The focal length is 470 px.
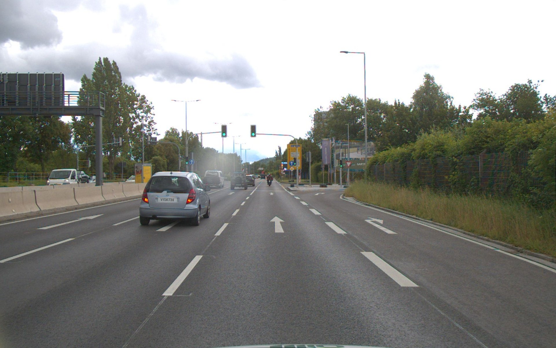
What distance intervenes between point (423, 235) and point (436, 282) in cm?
553

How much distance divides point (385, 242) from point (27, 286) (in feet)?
24.9

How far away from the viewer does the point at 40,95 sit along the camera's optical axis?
33362 millimetres

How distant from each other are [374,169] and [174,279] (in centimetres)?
3076

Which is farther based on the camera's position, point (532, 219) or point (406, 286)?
point (532, 219)

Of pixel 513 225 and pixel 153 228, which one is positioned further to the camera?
pixel 153 228

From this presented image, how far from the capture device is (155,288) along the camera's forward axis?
21.4 feet

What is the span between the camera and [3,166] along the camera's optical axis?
58.7m

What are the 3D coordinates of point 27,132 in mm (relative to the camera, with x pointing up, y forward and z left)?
(4668, 58693, 32041)

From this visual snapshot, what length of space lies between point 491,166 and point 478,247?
28.1 ft

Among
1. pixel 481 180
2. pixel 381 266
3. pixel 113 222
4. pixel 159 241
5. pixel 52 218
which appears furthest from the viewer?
pixel 481 180

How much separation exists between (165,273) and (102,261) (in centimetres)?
168

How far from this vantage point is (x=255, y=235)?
473 inches

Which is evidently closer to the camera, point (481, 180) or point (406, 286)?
point (406, 286)

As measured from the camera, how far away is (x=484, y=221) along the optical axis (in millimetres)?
13453

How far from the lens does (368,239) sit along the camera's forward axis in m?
11.6

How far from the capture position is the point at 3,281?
6599mm

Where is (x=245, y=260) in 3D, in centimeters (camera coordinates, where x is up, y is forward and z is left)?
(-154, 844, 67)

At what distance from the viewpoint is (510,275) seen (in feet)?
24.6

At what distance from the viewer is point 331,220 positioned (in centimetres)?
1637

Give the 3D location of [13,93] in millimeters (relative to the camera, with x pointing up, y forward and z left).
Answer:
(5261, 33265, 19153)

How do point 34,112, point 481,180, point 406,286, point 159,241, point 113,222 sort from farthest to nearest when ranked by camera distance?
point 34,112 > point 481,180 > point 113,222 > point 159,241 > point 406,286

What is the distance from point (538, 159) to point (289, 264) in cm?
709
